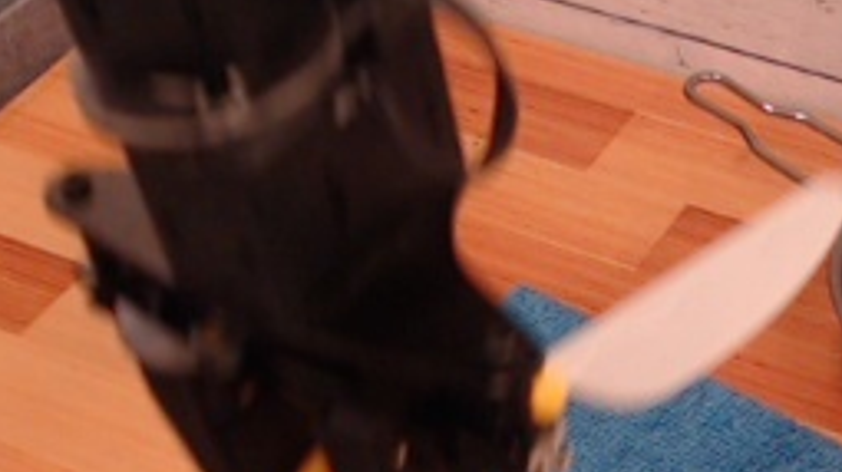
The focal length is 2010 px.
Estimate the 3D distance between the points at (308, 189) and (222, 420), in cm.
6.7
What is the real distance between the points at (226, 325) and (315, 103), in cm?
4.9
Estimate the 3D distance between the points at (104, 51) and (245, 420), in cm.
9.3
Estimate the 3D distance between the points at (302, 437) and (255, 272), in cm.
7.3
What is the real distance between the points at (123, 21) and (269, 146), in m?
0.027
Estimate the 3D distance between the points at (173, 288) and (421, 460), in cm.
5.5
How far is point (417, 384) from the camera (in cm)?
32.5
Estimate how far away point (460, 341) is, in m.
0.315
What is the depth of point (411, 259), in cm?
32.9
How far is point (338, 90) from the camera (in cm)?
30.6
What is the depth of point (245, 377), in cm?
36.0
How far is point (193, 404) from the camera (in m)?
0.353
